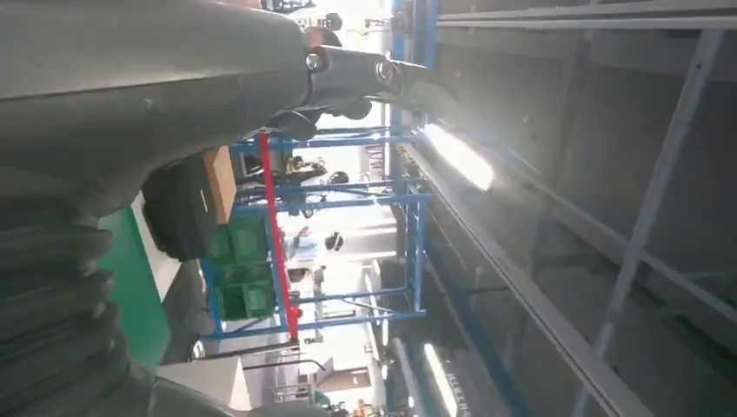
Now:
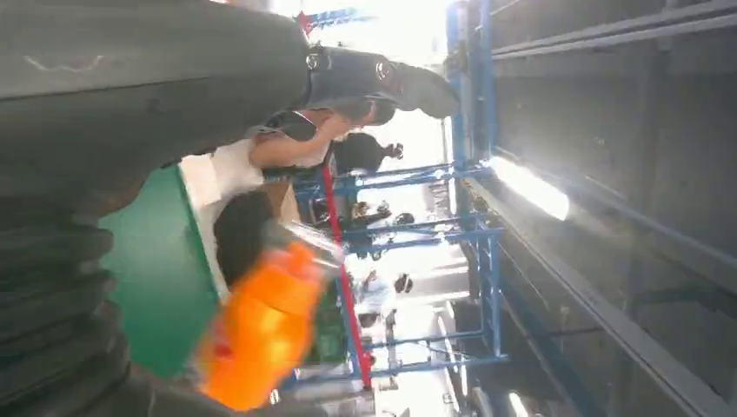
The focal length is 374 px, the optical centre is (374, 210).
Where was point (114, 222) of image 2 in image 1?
hidden
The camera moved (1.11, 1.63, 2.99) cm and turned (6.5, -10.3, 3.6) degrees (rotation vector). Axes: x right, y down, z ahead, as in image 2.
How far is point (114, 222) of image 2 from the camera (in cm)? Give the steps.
In image 1: hidden, so can't triangulate
Estimated depth ≈ 58.6 cm
